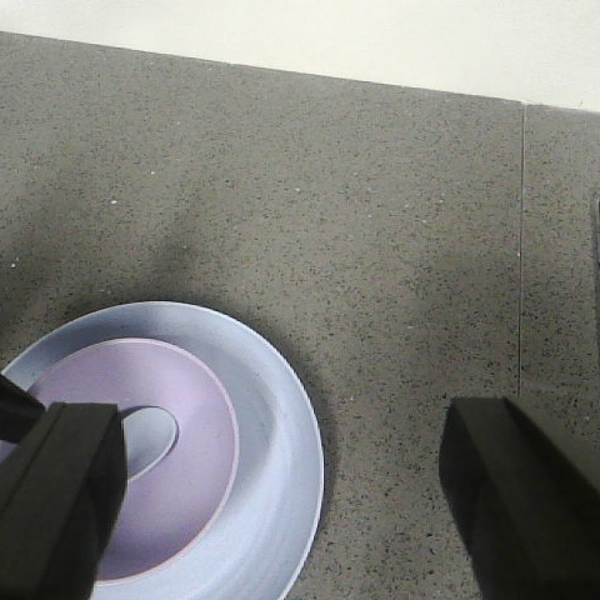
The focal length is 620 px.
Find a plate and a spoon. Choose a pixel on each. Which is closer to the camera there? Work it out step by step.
Plate: pixel (251, 555), depth ≈ 36.2 cm
Spoon: pixel (149, 425), depth ≈ 40.0 cm
Depths: 36.2 < 40.0
Closer: plate
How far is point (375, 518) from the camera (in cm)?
38.2
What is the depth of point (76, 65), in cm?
60.3
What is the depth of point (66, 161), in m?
0.54
